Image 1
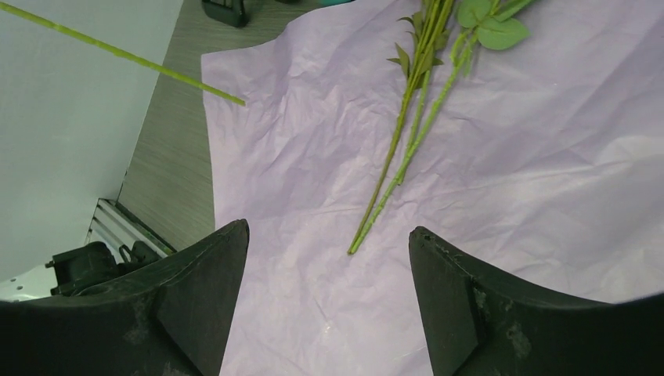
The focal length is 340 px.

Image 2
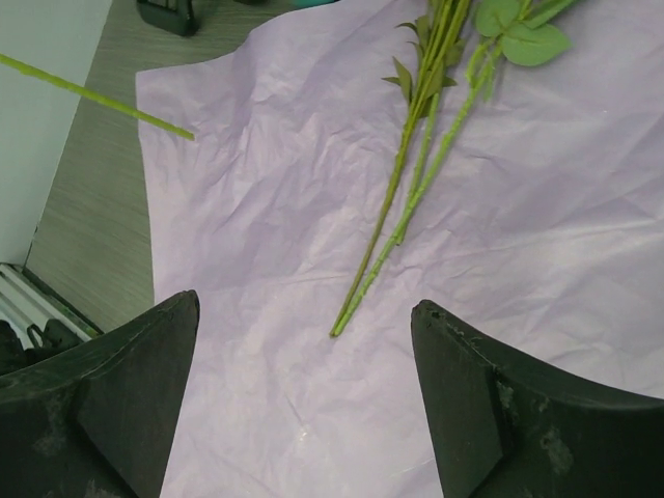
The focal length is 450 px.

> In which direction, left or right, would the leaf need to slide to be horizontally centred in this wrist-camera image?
left
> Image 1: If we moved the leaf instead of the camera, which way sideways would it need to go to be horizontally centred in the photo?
left
